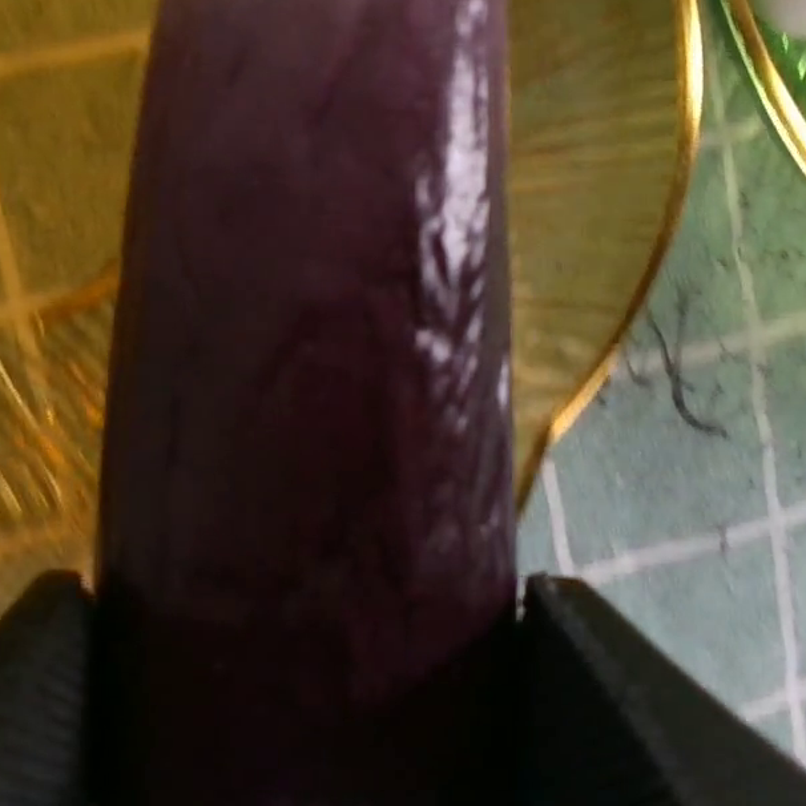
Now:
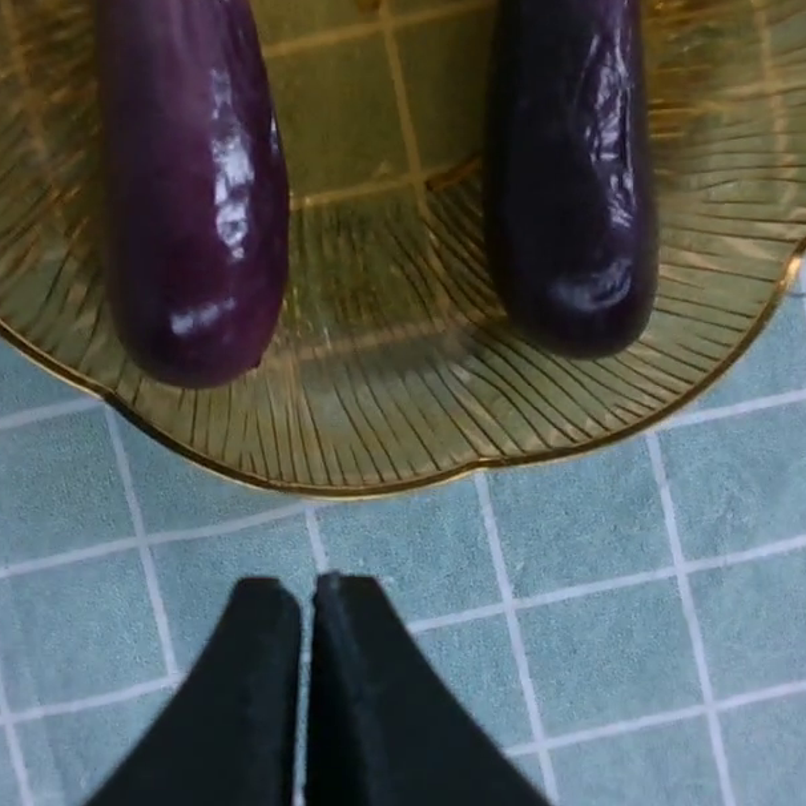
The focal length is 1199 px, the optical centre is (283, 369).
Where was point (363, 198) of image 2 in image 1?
out of view
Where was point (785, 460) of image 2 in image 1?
hidden
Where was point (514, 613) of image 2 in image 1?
out of view
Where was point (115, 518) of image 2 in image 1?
out of view
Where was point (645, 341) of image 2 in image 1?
hidden
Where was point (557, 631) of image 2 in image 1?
out of view
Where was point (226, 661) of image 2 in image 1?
on the gripper
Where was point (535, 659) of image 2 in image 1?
out of view
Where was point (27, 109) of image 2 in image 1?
out of view
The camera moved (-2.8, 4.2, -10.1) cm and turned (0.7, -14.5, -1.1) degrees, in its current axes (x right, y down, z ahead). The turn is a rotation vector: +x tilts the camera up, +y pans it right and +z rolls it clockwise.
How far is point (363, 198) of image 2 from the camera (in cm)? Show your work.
In image 1: out of view, so can't triangulate
Depth ≈ 31.5 cm
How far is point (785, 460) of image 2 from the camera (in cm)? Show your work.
In image 1: hidden, so can't triangulate
Depth ≈ 32.6 cm
